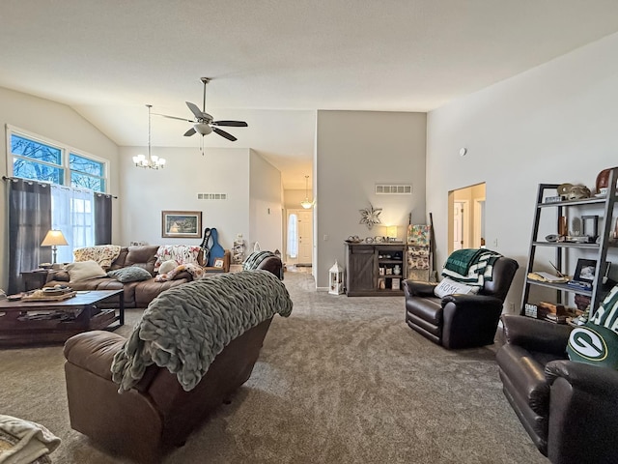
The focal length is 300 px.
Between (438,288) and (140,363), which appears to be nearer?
(140,363)

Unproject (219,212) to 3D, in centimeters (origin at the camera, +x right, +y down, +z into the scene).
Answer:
(-227, -50, 757)

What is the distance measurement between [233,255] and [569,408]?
22.3 ft

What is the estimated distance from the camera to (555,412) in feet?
5.07

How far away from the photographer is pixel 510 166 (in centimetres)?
380

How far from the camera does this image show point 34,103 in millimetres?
5098

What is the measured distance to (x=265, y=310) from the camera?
1956 mm

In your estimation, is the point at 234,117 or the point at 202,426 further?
the point at 234,117

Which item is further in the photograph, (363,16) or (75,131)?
(75,131)

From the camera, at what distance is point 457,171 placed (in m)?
4.96

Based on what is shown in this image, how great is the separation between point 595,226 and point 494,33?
82.7 inches

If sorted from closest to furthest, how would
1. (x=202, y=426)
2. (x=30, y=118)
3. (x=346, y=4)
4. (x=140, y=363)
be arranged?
1. (x=140, y=363)
2. (x=202, y=426)
3. (x=346, y=4)
4. (x=30, y=118)

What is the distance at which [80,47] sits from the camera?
3.40 metres

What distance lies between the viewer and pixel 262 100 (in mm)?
5059

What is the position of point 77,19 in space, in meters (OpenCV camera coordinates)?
(-2.26, -2.07, 2.91)

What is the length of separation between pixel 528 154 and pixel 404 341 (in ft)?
8.71

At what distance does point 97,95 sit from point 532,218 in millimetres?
6653

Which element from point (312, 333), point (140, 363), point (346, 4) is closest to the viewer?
point (140, 363)

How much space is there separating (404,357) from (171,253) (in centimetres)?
492

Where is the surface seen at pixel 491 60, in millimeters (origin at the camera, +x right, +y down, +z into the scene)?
(2135, -2011, 3490)

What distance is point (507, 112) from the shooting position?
152 inches

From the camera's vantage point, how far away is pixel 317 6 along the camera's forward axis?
8.77 feet

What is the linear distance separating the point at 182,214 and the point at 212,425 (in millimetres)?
6393
